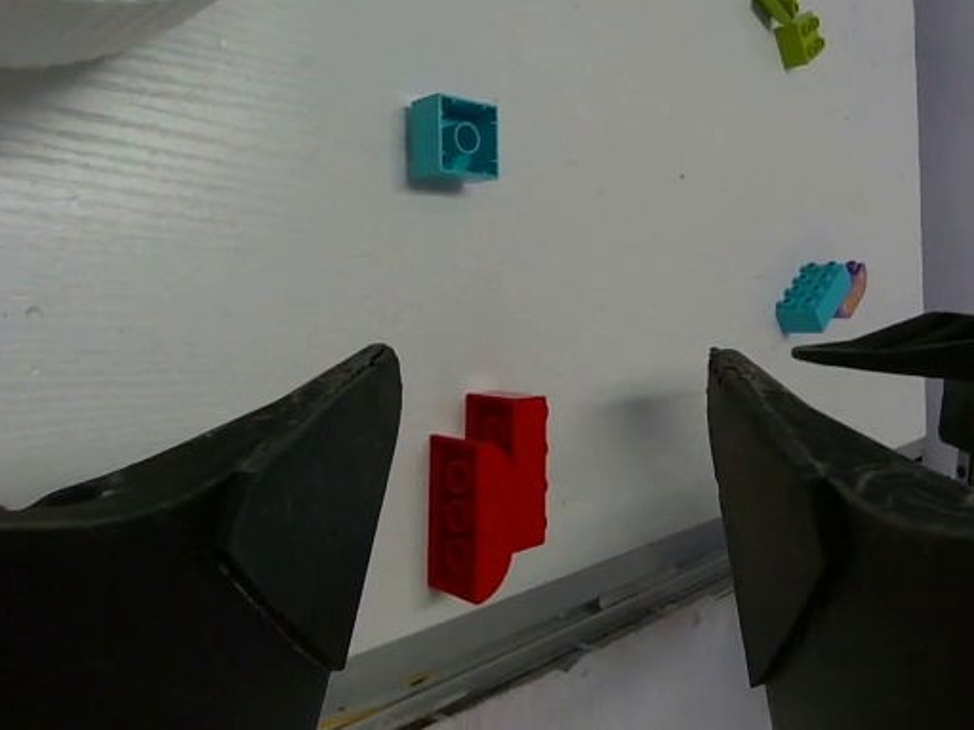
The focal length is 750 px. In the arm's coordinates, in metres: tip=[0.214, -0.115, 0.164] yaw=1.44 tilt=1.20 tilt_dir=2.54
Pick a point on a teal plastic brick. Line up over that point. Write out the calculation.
Teal plastic brick: at (450, 130)
Spot straight below the gripper: (211, 357)
Offset right in the picture ≈ 0.081 m
Offset up in the picture ≈ 0.091 m
Picture right, in the arm's axes = (cos(yaw), sin(yaw)) = (cos(1.44), sin(1.44)) = (0.130, 0.991)
Picture up, in the arm's axes = (-sin(yaw), cos(yaw)) = (-0.991, 0.130)
Move = offset right × picture right + offset up × picture up = 0.081 × (0.130, 0.991) + 0.091 × (-0.991, 0.130) = (-0.080, 0.092) m
Target = tip + move = (0.214, -0.115) + (-0.080, 0.092) = (0.134, -0.023) m
Length of the move = √((-0.080)² + 0.092²) = 0.122 m
Already lined up (within 0.02 m)? 0.122 ≥ 0.02, so no
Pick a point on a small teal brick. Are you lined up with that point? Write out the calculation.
Small teal brick: at (811, 302)
Spot straight below the gripper: (211, 357)
Offset right in the picture ≈ 0.400 m
Offset up in the picture ≈ 0.037 m
Picture right, in the arm's axes = (cos(yaw), sin(yaw)) = (cos(1.44), sin(1.44)) = (0.130, 0.991)
Picture up, in the arm's axes = (-sin(yaw), cos(yaw)) = (-0.991, 0.130)
Move = offset right × picture right + offset up × picture up = 0.400 × (0.130, 0.991) + 0.037 × (-0.991, 0.130) = (0.015, 0.401) m
Target = tip + move = (0.214, -0.115) + (0.015, 0.401) = (0.229, 0.286) m
Length of the move = √(0.015² + 0.401²) = 0.401 m
Lined up (within 0.02 m)? 0.401 ≥ 0.02, so no
